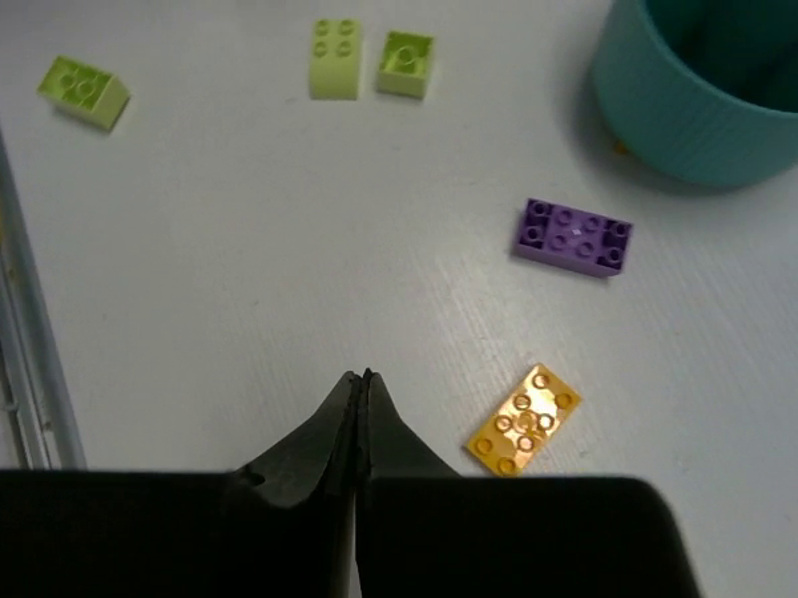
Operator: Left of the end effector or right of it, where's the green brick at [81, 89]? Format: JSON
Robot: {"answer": "left"}
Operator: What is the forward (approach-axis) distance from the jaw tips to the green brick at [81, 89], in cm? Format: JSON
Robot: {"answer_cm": 26.4}
